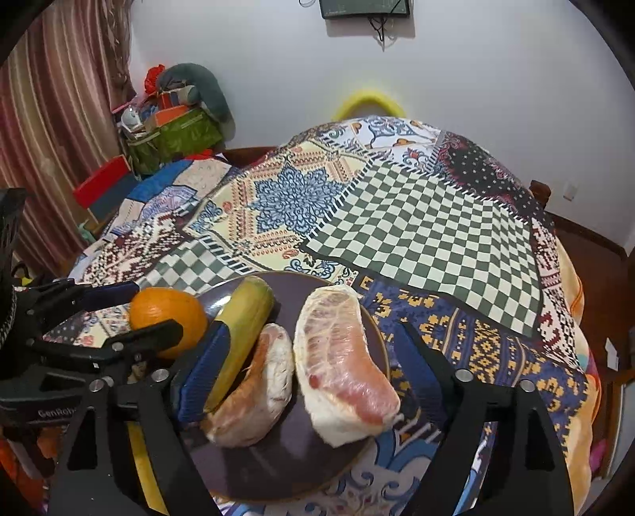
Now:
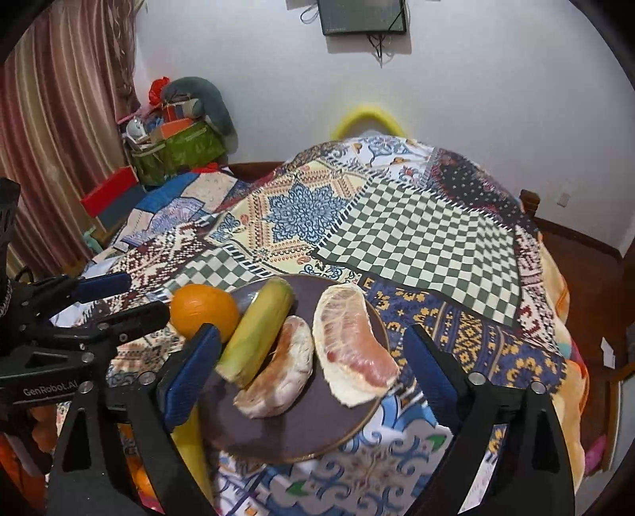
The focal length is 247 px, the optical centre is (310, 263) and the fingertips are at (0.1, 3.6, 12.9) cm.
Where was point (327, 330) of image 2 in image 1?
[311, 345]
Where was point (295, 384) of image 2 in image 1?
[268, 414]
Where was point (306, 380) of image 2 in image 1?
[284, 408]
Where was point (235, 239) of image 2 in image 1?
[215, 229]
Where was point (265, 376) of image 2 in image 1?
[235, 398]
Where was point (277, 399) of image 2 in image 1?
[248, 429]
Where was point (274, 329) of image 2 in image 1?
[247, 341]
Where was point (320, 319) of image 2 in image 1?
[303, 331]
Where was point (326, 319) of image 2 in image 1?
[310, 331]
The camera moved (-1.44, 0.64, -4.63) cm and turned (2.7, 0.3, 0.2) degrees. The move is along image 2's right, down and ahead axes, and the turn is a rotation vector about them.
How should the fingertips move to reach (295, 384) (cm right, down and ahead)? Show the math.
Match in image 1: (268, 414)
Lens distortion: too large to triangulate
Depth by eye ≈ 16.8 cm
Right of the camera ≈ -1.1 cm
Down from the camera ≈ 9.1 cm
From the fingertips = (right, down, depth) - fingertips = (-1.1, 9.1, 16.8) - (0.1, 3.6, 12.9) = (-1.2, 5.5, 3.9) cm
Is that point where the fingertips would close? no
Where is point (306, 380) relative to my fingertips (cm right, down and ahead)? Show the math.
Match in image 1: (284, 408)
Lens distortion: too large to triangulate
Depth by eye ≈ 17.7 cm
Right of the camera ≈ -0.3 cm
Down from the camera ≈ 9.1 cm
From the fingertips = (right, down, depth) - fingertips = (-0.3, 9.1, 17.7) - (0.1, 3.6, 12.9) = (-0.4, 5.5, 4.8) cm
Is that point where the fingertips would close? no
